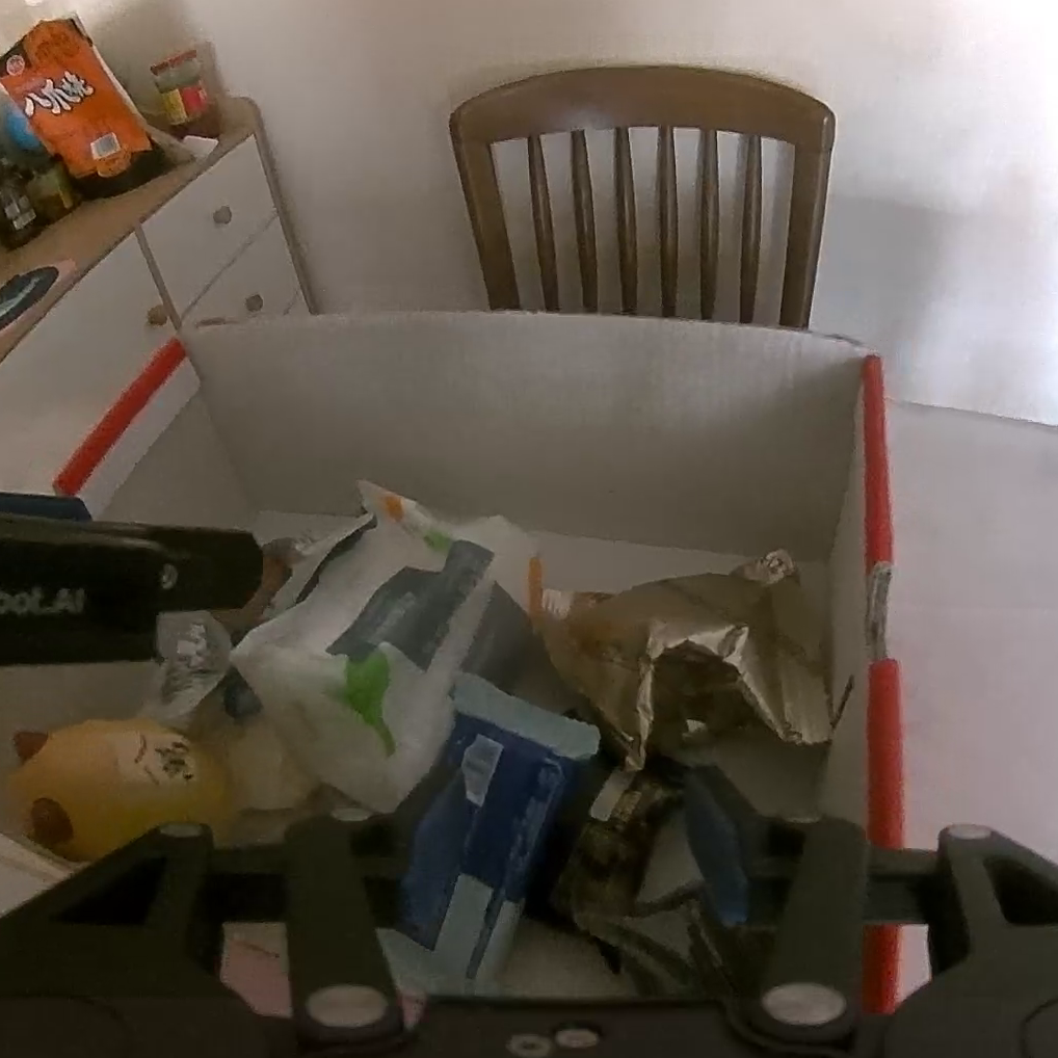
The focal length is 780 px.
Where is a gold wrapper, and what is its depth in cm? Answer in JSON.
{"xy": [679, 659], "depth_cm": 23.3}
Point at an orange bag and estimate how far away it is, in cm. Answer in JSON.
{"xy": [55, 77], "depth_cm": 57.3}
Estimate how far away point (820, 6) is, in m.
0.660
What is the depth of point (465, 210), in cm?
95.1
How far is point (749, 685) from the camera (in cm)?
22.6
